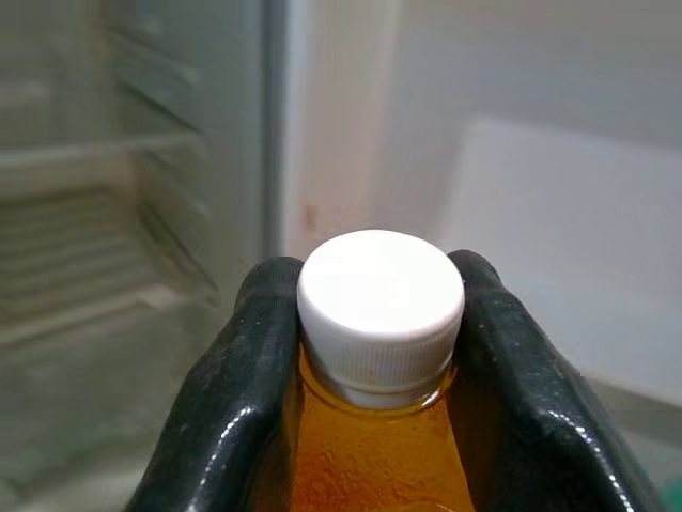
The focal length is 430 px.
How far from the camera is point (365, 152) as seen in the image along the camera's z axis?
259 mm

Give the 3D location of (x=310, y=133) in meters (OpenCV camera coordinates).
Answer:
(-0.015, -0.060, 0.208)

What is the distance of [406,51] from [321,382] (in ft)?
0.70

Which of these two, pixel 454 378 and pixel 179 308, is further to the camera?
pixel 179 308

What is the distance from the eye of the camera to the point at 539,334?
2.60 inches

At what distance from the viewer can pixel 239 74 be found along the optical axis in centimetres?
31.5

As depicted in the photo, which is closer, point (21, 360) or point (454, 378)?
point (454, 378)

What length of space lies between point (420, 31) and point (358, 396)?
0.708ft

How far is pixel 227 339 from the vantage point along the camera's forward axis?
66mm

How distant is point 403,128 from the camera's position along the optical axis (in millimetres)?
257

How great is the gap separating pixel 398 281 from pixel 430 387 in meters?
0.02

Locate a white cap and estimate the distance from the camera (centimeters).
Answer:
(381, 300), 6.9 centimeters

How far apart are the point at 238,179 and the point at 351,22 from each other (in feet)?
0.64

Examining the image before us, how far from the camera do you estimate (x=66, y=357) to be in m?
0.42

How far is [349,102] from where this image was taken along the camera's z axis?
8.82 inches

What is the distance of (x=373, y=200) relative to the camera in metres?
0.28

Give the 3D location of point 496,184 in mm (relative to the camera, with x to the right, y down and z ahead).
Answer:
(94, -43, 258)

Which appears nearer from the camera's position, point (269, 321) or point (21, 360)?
point (269, 321)
